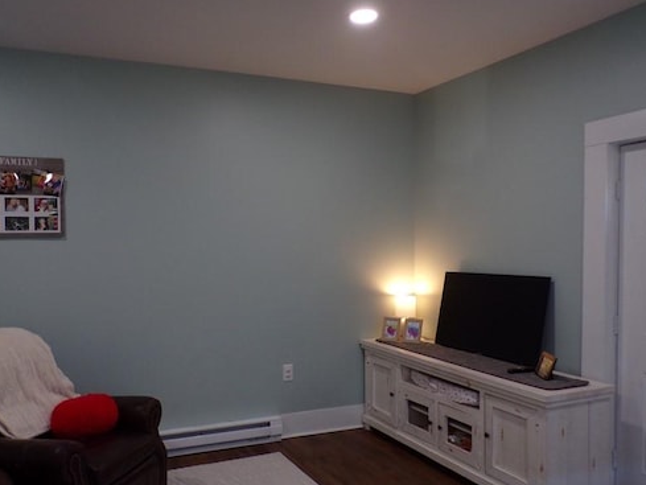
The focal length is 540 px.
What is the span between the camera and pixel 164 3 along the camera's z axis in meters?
2.59

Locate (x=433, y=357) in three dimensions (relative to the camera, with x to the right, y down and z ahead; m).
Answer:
(0.69, 0.72, 3.44)

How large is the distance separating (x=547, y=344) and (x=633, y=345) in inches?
18.5

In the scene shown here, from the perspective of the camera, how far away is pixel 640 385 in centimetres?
282

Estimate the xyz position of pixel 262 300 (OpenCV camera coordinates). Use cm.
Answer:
(-43, 41, 379)

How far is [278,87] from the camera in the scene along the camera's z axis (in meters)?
3.86

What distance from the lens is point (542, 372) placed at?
292 cm

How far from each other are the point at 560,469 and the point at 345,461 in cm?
129

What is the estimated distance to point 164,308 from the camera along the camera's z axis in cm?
350

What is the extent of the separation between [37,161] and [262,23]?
1566 mm

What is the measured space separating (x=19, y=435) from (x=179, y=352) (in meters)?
1.23

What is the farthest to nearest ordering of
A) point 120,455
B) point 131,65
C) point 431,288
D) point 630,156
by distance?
1. point 431,288
2. point 131,65
3. point 630,156
4. point 120,455

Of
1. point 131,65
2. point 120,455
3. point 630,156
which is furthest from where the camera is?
point 131,65

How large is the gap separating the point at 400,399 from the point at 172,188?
208cm

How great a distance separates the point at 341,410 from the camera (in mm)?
4051

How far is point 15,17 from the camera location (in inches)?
106

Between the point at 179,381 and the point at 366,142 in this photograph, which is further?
the point at 366,142

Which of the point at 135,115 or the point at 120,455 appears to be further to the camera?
the point at 135,115

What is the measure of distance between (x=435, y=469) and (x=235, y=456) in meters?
1.26

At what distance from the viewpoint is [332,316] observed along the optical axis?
4.03 m

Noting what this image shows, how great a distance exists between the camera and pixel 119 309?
3381 mm

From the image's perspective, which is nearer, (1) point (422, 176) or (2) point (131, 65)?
(2) point (131, 65)

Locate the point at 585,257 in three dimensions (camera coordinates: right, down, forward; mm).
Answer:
(1400, 79, 2993)
